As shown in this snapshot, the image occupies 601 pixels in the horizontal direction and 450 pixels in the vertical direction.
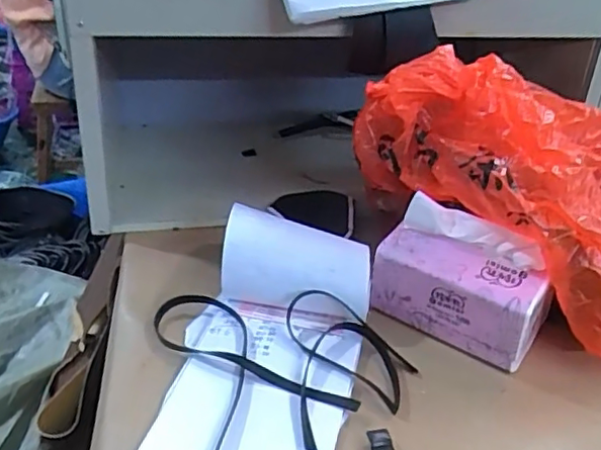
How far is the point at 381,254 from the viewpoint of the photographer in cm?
53.7

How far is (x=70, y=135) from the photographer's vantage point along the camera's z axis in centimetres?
225.5

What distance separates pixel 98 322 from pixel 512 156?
0.517 m

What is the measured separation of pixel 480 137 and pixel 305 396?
0.246m

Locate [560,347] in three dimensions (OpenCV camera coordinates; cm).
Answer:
(23.6, 11.1, 55.0)

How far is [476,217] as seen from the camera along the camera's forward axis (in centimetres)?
50.7

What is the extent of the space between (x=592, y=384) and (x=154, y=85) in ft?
2.186

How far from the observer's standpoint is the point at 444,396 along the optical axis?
49.1cm

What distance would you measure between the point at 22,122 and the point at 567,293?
2.291 m

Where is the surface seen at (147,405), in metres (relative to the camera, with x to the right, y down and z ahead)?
(-0.115, 0.135, 0.467)

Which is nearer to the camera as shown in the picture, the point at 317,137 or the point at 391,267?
the point at 391,267

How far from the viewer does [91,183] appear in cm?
62.5

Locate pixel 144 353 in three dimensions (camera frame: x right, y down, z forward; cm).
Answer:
(-12.9, 10.6, 51.4)

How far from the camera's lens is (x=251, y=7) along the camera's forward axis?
1.860 feet

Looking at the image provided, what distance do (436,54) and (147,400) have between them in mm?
363

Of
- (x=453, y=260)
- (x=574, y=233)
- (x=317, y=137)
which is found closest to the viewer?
(x=574, y=233)

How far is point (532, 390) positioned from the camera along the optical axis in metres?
0.496

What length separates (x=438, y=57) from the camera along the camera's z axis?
512 millimetres

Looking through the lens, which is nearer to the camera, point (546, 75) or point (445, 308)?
point (445, 308)

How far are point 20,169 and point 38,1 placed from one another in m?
0.920

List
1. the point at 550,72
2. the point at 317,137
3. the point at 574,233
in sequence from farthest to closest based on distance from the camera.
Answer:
1. the point at 317,137
2. the point at 550,72
3. the point at 574,233

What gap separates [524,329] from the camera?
1.560 ft

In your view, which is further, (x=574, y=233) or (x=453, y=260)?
(x=453, y=260)
